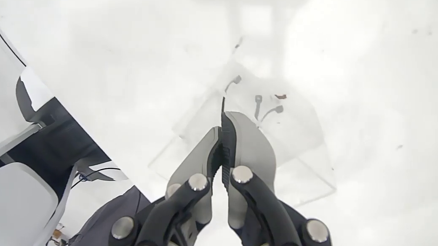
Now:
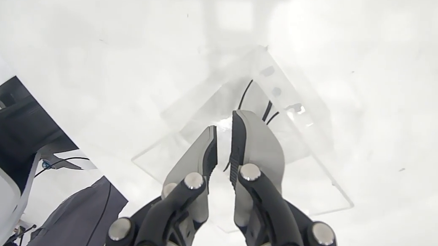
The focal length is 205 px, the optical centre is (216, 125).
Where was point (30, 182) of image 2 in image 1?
[67, 191]
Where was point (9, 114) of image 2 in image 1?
[49, 132]
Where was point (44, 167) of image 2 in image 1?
[80, 179]
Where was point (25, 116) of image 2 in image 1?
[64, 133]
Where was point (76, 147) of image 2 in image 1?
[109, 159]
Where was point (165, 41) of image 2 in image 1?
[163, 48]
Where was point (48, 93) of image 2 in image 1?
[76, 103]
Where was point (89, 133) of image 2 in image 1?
[110, 136]
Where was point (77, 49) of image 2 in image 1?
[95, 63]
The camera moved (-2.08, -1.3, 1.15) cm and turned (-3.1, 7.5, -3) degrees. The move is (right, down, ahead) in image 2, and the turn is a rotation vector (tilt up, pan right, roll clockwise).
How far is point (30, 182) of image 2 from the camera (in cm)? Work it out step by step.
In image 1: (67, 191)
Lens distortion: too large to triangulate
Depth by eye ≈ 53.9 cm
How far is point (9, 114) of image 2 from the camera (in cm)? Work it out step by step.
In image 1: (49, 132)
Lens distortion: too large to triangulate
Depth by eye ≈ 62.5 cm
